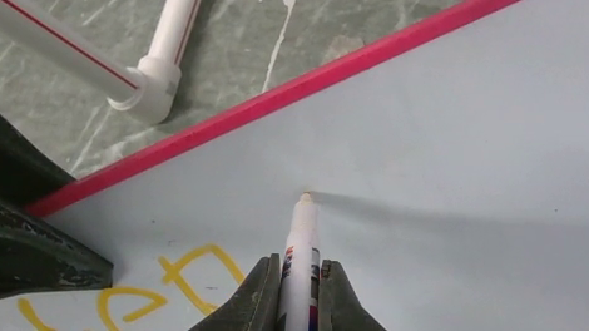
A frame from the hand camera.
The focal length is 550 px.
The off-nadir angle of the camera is 24 degrees.
